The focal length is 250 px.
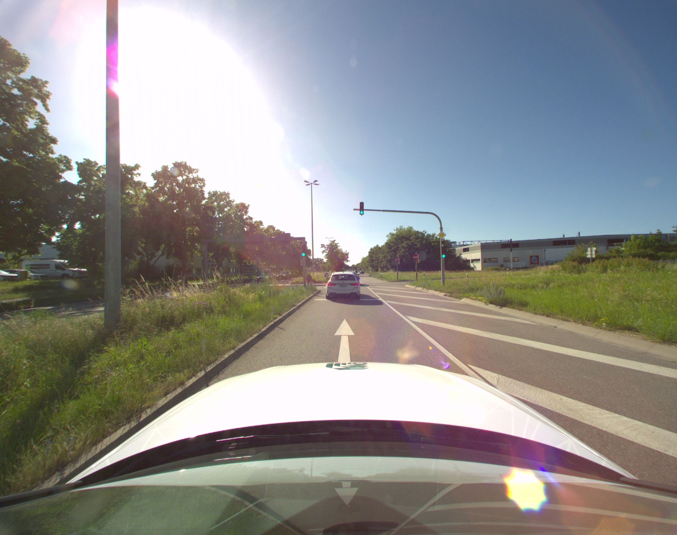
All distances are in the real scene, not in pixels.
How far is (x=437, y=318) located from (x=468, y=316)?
1109 mm

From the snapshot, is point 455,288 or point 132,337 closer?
point 132,337

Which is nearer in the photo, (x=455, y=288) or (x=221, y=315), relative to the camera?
(x=221, y=315)

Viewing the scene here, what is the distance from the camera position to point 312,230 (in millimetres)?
37046

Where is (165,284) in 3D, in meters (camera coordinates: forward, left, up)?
(6.76, 4.74, -0.49)

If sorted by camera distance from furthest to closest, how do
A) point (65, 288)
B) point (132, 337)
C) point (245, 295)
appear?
point (65, 288), point (245, 295), point (132, 337)

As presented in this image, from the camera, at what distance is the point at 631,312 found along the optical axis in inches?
236

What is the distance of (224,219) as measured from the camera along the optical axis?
44.1m

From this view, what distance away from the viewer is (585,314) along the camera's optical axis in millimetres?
6596

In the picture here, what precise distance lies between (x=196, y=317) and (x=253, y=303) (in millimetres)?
2247

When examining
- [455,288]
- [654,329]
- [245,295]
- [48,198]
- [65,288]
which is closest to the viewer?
[654,329]

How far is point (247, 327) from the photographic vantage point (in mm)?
5859

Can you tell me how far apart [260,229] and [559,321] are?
56743 mm

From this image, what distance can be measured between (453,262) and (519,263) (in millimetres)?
16121

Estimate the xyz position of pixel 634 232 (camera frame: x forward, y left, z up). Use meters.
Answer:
(45.78, -52.53, 5.89)

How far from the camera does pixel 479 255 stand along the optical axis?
71.6 metres

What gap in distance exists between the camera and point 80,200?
19198 millimetres

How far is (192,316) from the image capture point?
6.18 m

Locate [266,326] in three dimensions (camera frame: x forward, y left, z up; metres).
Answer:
(6.43, 1.95, -1.50)

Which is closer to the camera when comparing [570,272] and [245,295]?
[245,295]

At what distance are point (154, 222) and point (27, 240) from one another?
336 inches

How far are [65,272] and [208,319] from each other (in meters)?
36.7

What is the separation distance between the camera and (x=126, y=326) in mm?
5052
